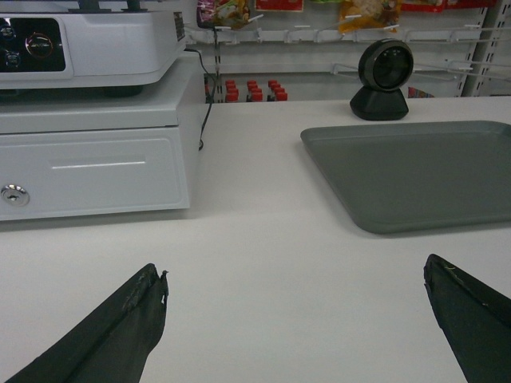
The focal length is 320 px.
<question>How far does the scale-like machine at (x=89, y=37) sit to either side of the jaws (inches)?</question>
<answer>It's 5.3 in left.</answer>
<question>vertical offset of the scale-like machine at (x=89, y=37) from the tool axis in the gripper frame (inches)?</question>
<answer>It's 2.0 in up in the gripper's frame.</answer>
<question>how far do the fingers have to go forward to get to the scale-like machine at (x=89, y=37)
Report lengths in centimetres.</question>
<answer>Looks like 19.3 cm.</answer>
